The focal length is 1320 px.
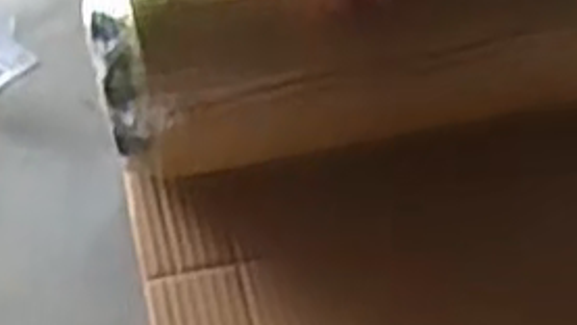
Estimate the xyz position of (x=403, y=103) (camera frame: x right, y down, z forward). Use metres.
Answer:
(0.072, -0.038, 0.834)

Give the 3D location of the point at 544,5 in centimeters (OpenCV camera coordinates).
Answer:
(16.0, -9.8, 81.7)

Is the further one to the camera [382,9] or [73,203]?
[73,203]

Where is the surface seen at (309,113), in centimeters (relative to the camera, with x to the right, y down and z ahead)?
(1.3, -3.1, 83.5)

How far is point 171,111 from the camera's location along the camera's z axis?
82.3 cm

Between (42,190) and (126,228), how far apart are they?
2.88 inches

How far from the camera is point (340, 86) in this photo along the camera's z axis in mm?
831

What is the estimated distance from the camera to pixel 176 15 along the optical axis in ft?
2.675

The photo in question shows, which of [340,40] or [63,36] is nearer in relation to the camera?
[340,40]

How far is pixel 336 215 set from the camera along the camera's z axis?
871 millimetres

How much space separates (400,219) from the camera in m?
0.883

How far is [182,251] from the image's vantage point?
86.0 centimetres

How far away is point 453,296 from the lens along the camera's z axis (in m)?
0.849

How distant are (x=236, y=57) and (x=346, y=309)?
17.2 centimetres

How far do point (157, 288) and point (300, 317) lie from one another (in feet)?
0.307

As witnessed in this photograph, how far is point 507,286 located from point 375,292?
0.090 meters

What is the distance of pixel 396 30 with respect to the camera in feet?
2.691

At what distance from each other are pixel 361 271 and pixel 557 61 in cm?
18.4

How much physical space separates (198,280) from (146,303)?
3.6cm

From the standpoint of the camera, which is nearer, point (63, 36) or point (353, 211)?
point (353, 211)

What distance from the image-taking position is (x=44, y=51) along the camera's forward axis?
3.231 feet
